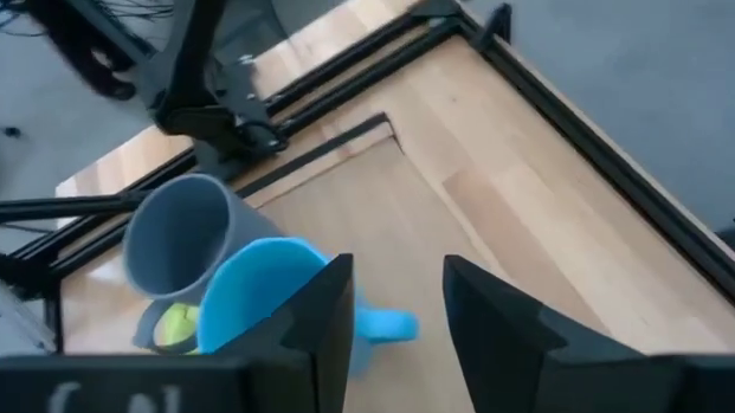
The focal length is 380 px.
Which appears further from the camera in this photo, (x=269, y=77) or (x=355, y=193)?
(x=269, y=77)

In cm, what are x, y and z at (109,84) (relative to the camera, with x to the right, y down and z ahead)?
(-141.5, -66.9, 207.6)

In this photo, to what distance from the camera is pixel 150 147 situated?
0.645 meters

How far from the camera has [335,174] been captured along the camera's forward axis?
34.2cm

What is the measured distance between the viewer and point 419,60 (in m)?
0.553

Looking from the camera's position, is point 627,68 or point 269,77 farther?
point 627,68

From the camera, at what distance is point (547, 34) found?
157.2 cm

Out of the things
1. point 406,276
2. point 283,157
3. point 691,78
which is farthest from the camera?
point 691,78

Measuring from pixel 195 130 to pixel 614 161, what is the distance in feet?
1.579

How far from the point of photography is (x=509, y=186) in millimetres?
445

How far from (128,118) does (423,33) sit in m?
2.069

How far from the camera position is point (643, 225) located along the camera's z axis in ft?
1.278

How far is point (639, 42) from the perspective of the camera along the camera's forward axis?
56.86 inches

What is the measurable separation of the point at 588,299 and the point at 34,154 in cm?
283.7

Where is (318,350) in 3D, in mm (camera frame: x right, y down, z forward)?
(-8, 24, 63)

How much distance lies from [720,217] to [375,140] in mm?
1321

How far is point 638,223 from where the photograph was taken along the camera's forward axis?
1.286ft

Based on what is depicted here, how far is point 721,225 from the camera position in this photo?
113.1 cm

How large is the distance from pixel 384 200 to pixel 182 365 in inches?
11.28

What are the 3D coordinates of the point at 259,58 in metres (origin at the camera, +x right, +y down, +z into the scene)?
(-0.185, -0.254, 0.655)

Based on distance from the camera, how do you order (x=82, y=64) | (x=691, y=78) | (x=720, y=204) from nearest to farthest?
(x=720, y=204) < (x=691, y=78) < (x=82, y=64)

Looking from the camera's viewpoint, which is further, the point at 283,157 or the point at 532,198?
the point at 283,157

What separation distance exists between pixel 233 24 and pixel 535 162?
6.579 feet
